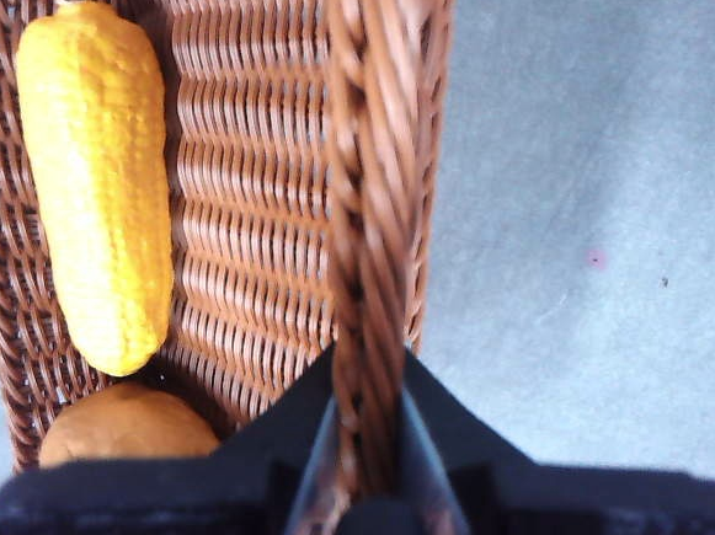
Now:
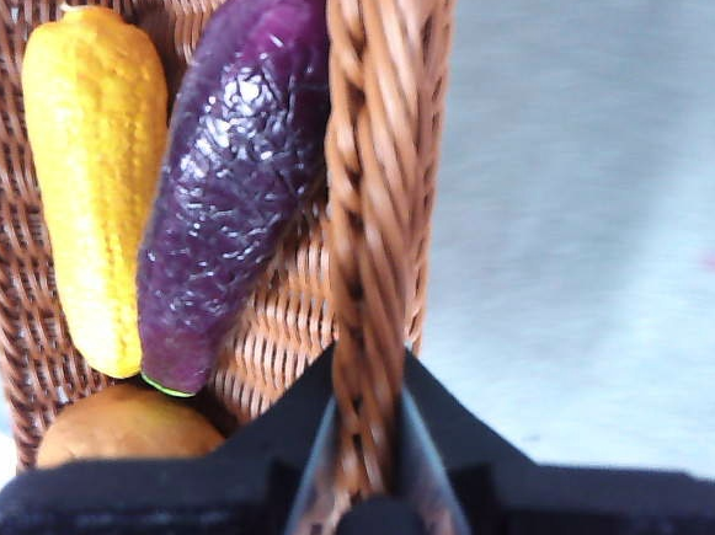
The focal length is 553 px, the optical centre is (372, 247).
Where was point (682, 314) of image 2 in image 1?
[578, 309]
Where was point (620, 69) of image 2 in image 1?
[502, 87]
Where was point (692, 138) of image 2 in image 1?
[571, 146]
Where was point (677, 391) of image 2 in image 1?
[581, 382]
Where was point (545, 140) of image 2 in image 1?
[441, 156]
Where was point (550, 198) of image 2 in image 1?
[451, 210]
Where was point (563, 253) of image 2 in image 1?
[466, 261]
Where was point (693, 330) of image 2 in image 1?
[589, 323]
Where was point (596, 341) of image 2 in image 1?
[504, 340]
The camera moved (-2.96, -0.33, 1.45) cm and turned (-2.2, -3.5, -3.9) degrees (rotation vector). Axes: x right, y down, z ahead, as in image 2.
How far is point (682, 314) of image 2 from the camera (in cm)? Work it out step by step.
In image 1: (578, 309)
Lens distortion: small
With the camera's turn undone = (578, 309) rotated by (2.2, 3.5, 3.9) degrees = (612, 304)
Disparity in x = 612 - 682 = -70 px
Pixels from centre = 612 - 372 = 240 px
Depth = (focal length · move right - pixels from centre · move ahead) / disparity = (553 · (-2.96) - 240 · 1.45) / (-70) = (-1636.88 - 348) / (-70) = -1984.88 / (-70) = 28.4 cm
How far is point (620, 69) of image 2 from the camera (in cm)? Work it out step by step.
In image 1: (502, 87)
Lens distortion: small
With the camera's turn undone = (502, 87) rotated by (2.2, 3.5, 3.9) degrees = (552, 71)
Disparity in x = 552 - 620 = -68 px
Pixels from centre = 552 - 372 = 180 px
Depth = (focal length · move right - pixels from centre · move ahead) / disparity = (553 · (-2.96) - 180 · 1.45) / (-68) = (-1636.88 - 261) / (-68) = -1897.88 / (-68) = 27.9 cm
